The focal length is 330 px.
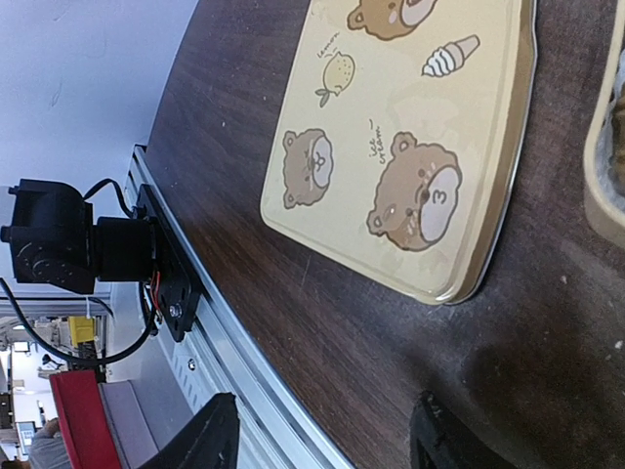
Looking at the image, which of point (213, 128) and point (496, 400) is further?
point (213, 128)

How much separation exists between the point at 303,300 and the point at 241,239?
6.7cm

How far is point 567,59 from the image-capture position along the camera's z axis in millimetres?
80

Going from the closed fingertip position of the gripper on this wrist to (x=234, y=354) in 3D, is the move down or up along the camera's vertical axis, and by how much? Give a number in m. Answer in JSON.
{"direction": "down", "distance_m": 0.028}

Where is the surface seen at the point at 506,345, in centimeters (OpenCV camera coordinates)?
(6.4, 3.8, 9.6)

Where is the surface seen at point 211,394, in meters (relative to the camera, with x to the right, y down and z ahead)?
(-0.082, 0.126, 0.228)

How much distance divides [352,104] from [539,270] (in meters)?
0.098

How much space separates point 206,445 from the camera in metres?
0.065

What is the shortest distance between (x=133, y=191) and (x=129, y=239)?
0.644 feet

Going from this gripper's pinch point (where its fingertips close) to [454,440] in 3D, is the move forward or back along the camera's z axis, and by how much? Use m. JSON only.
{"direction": "back", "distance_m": 0.030}

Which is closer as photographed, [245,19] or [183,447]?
[183,447]

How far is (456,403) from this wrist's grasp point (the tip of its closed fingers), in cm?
5.3

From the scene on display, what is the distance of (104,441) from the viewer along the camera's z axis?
30.4 centimetres

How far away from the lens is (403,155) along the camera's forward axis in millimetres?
115

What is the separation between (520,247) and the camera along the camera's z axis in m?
0.095

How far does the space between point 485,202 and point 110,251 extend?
0.287 metres

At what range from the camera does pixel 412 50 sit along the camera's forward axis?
11.3 cm

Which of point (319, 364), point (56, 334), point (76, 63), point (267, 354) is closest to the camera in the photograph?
point (319, 364)

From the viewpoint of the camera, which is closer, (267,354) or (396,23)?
(396,23)

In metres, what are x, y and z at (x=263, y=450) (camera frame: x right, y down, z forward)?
(-0.036, 0.144, 0.184)

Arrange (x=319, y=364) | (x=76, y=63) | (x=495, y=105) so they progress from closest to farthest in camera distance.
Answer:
(x=495, y=105)
(x=319, y=364)
(x=76, y=63)

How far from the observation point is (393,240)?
0.116 metres

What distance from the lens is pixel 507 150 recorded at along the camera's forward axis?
3.56 inches

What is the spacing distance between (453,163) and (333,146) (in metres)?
0.056

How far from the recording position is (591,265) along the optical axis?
0.077 metres

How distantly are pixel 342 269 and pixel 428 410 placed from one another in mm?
82

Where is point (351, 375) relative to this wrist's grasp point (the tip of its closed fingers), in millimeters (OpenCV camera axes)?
(14, 11, 50)
